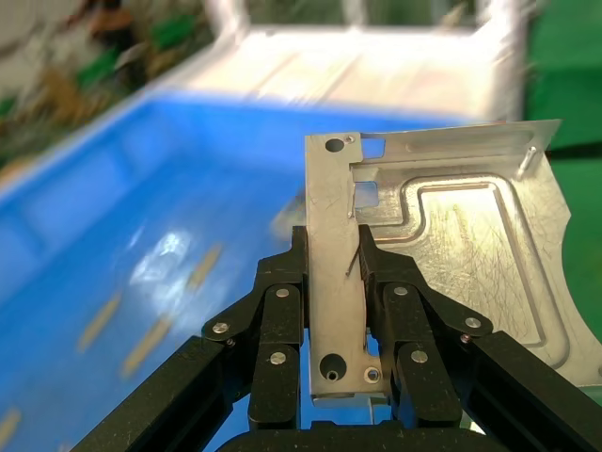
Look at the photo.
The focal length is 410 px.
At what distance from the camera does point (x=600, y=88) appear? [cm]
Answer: approx. 117.9 cm
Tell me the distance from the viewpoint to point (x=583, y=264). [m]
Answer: approx. 0.587 m
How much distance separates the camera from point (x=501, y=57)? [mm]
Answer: approx. 593 mm
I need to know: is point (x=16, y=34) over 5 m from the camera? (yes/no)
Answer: no
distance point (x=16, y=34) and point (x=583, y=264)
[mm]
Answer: approx. 3545 mm
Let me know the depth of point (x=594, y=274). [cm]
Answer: approx. 56.9 cm
